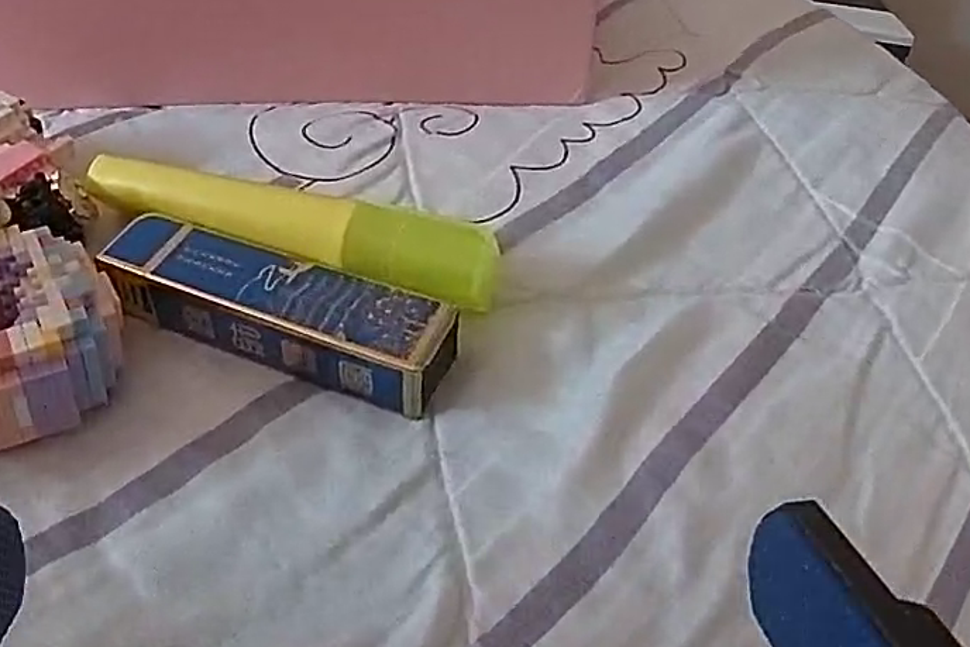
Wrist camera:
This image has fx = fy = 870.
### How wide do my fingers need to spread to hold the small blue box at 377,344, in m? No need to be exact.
0.02 meters

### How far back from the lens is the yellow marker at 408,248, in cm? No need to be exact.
18 centimeters

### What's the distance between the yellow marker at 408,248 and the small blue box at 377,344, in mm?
24 millimeters

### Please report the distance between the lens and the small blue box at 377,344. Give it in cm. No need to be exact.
17 centimeters

